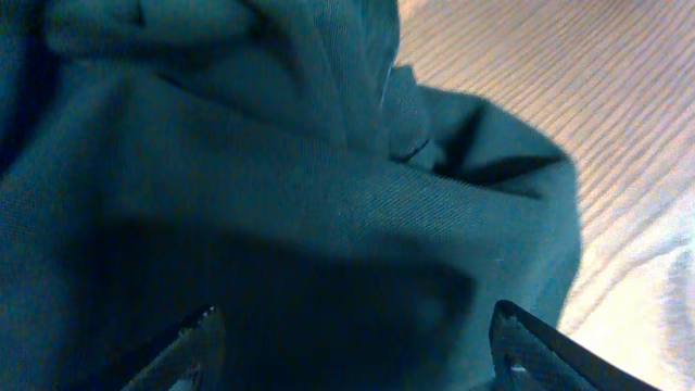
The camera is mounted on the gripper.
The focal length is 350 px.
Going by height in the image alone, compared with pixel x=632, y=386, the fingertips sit higher.
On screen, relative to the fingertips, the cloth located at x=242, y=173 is higher.
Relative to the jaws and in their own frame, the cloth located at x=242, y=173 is 1.2 inches left, 1.3 inches up and 0.9 inches forward.
